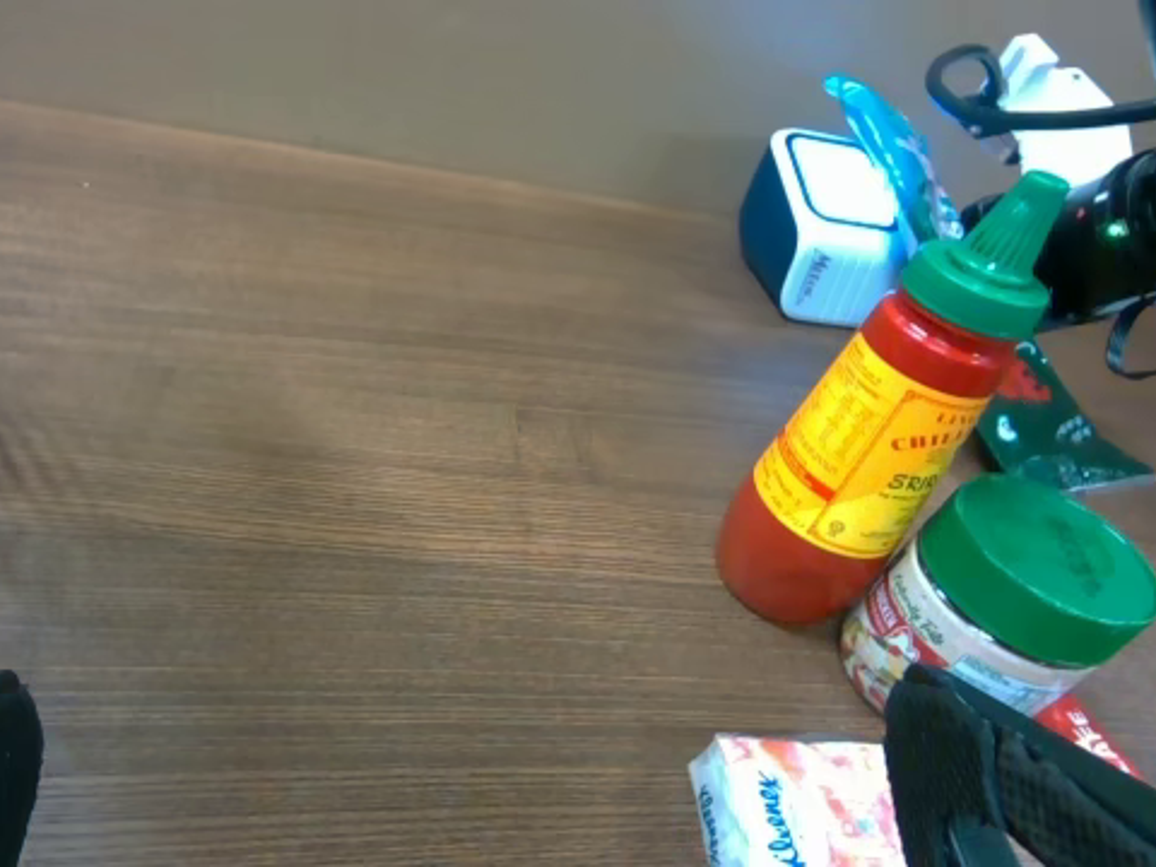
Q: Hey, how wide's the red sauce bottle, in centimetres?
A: 5 centimeters
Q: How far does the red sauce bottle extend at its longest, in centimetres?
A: 18 centimeters
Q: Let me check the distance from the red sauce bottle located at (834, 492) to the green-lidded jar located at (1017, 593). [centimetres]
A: 6 centimeters
